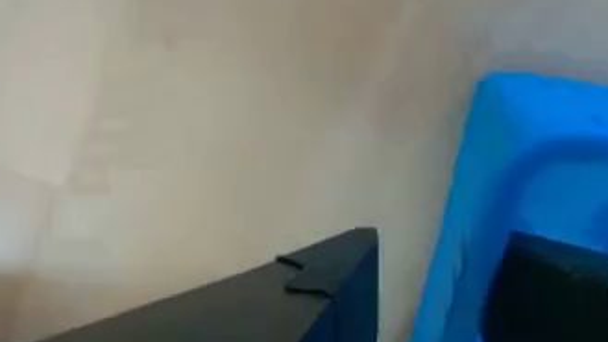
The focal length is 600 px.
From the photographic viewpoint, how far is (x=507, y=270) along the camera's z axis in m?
0.08

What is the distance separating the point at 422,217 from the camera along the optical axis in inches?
6.02

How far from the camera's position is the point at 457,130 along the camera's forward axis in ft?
0.46

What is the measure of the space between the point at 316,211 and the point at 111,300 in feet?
0.20

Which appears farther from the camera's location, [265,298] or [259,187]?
[259,187]

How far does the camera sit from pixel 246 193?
149 millimetres

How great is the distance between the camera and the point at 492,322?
8.5 cm

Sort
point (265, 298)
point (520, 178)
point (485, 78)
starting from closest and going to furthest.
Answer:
point (265, 298)
point (520, 178)
point (485, 78)

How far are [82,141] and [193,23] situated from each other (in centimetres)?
3.9

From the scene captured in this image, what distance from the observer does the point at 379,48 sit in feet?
0.42

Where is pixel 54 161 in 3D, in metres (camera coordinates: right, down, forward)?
(-0.057, -0.002, 0.144)

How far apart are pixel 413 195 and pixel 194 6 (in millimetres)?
68

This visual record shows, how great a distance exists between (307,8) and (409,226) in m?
0.06

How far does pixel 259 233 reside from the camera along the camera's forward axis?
155 millimetres

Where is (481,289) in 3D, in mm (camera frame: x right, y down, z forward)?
(26, 18, 87)

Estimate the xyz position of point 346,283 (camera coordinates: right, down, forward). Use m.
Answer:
(0.005, 0.014, 0.074)

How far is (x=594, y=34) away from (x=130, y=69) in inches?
4.04

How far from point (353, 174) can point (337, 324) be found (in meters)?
0.08

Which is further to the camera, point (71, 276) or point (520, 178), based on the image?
point (71, 276)

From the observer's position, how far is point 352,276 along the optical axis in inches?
3.03

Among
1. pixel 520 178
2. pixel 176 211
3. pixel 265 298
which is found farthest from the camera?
pixel 176 211

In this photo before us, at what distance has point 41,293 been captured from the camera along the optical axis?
0.537ft

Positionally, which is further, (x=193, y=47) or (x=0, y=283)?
(x=0, y=283)
